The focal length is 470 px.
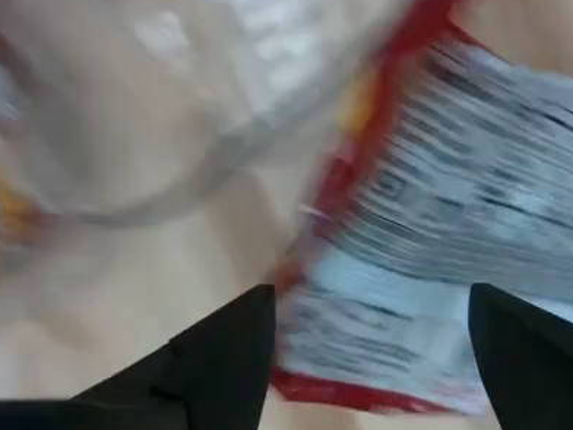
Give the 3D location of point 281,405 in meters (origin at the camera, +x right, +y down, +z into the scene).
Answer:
(-0.002, 0.080, 0.198)

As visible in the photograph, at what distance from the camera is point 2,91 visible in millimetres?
220

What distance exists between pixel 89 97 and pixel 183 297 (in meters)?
0.094

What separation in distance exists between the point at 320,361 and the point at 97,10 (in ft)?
0.560

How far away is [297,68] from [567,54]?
96 mm

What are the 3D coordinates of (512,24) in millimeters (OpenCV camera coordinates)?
(79, -67, 160)

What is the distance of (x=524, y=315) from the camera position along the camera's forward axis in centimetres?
8.3

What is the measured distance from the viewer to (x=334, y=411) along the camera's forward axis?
19.1 cm

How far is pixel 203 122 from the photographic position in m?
0.196

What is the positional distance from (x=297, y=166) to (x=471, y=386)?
0.108 meters

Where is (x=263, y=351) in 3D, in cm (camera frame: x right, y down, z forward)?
(-0.4, 2.7, 9.5)

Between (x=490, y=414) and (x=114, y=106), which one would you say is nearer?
(x=490, y=414)

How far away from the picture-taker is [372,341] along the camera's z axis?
0.180m

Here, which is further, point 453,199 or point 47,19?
point 47,19

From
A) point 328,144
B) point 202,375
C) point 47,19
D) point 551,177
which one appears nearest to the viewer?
point 202,375

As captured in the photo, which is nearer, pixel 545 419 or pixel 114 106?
pixel 545 419

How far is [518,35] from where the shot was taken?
0.523 feet

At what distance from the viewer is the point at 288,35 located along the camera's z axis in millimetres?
182

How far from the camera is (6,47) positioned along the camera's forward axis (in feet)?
0.713

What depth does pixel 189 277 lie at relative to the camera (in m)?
0.204

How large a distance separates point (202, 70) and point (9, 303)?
0.144 meters

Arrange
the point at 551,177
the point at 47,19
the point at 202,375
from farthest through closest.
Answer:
the point at 47,19 → the point at 551,177 → the point at 202,375

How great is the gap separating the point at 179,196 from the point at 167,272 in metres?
0.033
